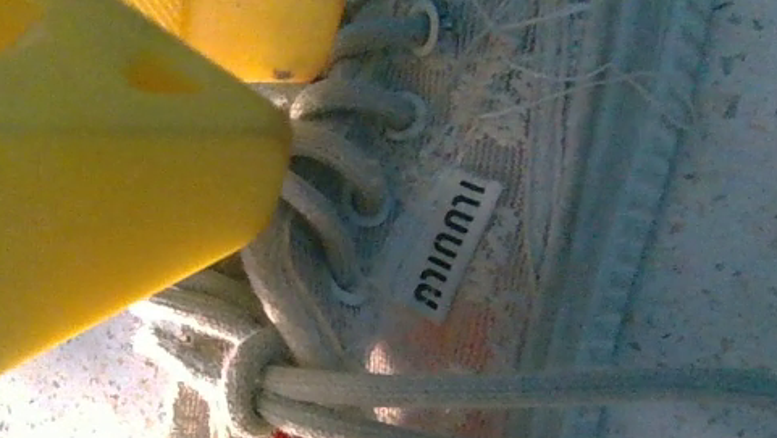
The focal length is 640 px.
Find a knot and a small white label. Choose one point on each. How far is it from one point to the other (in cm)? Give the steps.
Knot: pixel (260, 349), depth ≈ 8.7 cm
Small white label: pixel (448, 233), depth ≈ 10.0 cm
Difference across the image ≈ 3.3 cm
Depth difference = 10.0 - 8.7 = 1.3 cm
Distance = sqrt(difference across the image^2 + depth difference^2) = sqrt(3.3^2 + 1.3^2) = 3.5 cm
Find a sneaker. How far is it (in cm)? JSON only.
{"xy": [493, 123], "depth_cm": 10.0}
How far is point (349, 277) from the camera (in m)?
0.10
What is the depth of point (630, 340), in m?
0.13
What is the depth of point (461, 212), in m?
0.10
